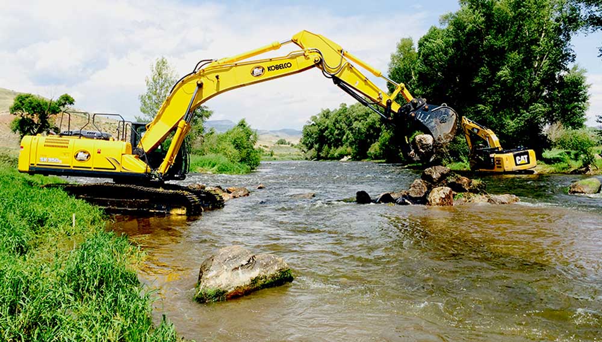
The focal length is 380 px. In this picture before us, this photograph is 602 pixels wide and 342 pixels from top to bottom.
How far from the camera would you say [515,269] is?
6.78 m

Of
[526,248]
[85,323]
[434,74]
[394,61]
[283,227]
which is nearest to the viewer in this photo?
[85,323]

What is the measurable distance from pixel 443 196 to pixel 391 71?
127 ft

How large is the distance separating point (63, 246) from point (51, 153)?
18.4 ft

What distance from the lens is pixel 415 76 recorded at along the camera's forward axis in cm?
4416

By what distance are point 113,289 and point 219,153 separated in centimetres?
3675

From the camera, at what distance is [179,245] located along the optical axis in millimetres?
8375

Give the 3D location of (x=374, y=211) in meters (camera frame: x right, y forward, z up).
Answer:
(2.60, 13.63, -1.42)

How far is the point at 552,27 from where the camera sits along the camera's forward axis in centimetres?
2966

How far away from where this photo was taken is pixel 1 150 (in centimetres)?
1803

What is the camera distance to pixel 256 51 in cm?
1173

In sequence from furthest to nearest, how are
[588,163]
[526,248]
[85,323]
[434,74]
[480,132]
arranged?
[434,74] → [588,163] → [480,132] → [526,248] → [85,323]

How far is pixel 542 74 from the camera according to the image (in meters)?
29.8

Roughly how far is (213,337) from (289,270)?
2084 millimetres

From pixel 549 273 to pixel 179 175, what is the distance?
10.9 m

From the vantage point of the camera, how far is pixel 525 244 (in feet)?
27.9

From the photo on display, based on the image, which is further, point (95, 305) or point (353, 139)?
point (353, 139)

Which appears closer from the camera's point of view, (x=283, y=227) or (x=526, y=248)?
(x=526, y=248)

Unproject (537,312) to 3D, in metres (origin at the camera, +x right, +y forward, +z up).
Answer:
(3.10, 5.03, -1.85)

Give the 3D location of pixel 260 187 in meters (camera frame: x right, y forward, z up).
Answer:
(-2.30, 21.70, -0.94)

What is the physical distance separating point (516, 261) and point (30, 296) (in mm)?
7633

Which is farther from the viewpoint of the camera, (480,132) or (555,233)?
(480,132)

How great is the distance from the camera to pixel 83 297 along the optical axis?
447 centimetres
